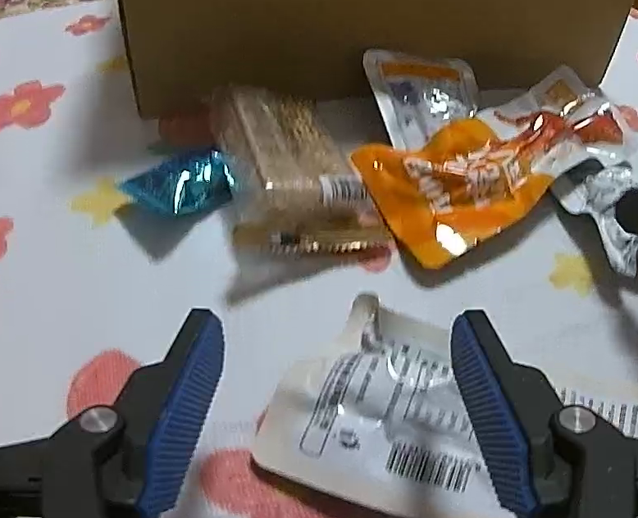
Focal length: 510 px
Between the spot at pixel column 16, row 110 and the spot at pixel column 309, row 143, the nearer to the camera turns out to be the spot at pixel column 309, row 143.
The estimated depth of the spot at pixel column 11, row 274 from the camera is 18.3 cm.
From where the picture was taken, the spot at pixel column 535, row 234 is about 21.2 cm away.
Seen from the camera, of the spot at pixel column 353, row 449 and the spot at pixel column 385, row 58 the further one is the spot at pixel column 385, row 58.
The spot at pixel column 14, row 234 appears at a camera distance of 19.6 cm.
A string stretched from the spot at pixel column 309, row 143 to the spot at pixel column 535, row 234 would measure 10.8 cm.
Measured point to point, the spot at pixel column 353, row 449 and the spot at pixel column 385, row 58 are 19.1 cm apart.
